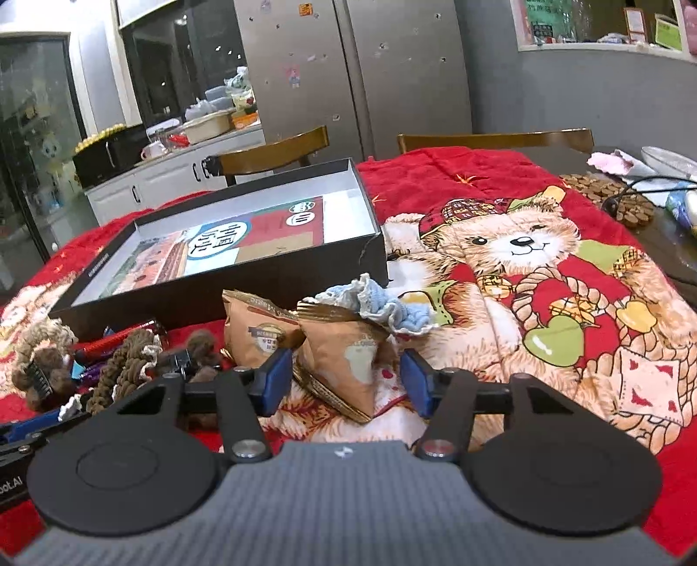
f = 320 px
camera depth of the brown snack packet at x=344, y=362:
12.8 cm
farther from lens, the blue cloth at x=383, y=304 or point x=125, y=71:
point x=125, y=71
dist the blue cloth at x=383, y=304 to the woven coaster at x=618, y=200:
33.1 cm
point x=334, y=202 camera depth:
35.2 cm
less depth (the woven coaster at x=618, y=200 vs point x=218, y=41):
the woven coaster at x=618, y=200
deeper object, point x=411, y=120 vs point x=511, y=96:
point x=411, y=120
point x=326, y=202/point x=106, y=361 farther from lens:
point x=326, y=202
